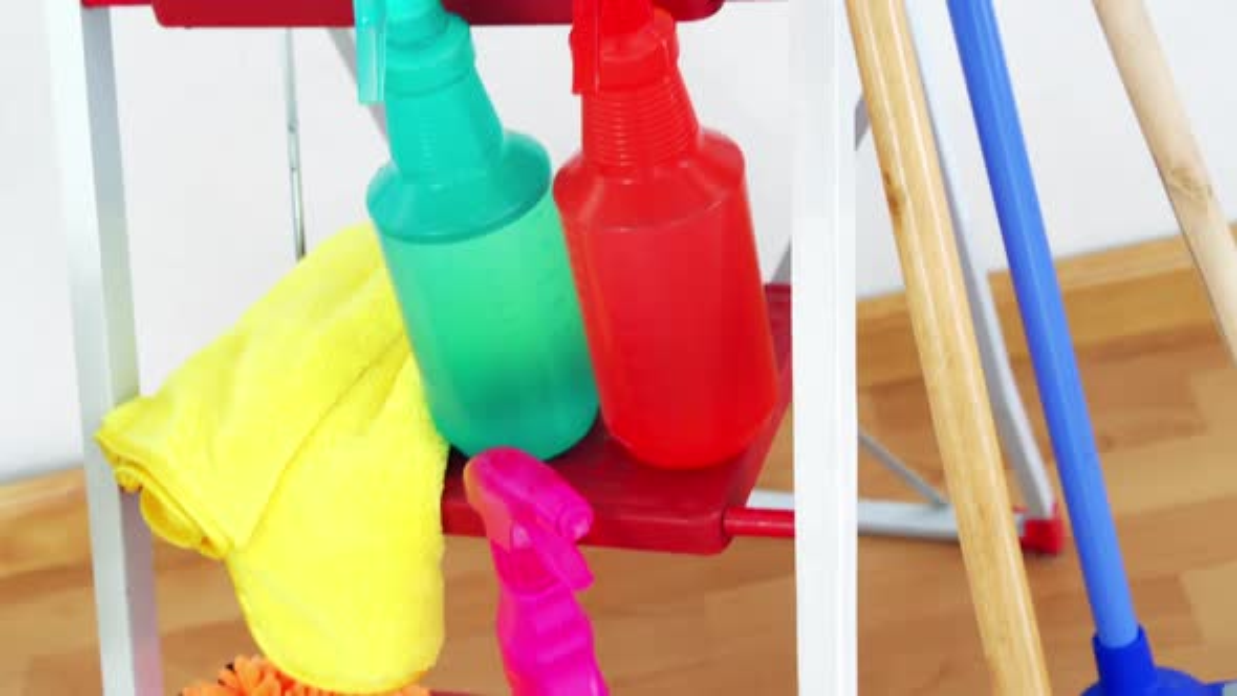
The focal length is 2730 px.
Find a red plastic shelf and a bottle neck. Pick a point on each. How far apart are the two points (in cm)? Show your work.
Red plastic shelf: at (648, 487), depth ≈ 148.9 cm
Bottle neck: at (443, 128), depth ≈ 140.8 cm
Offset across the image ≈ 21.7 cm
Depth offset = 148.9 − 140.8 = 8.1 cm
Distance = √(offset across the image² + depth offset²) = √(21.7² + 8.1²) = 23.2 cm
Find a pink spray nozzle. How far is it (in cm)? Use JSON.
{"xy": [531, 514], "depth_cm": 140.7}
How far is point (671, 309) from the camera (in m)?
1.440
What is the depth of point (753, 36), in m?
2.185
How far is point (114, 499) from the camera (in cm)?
153.4
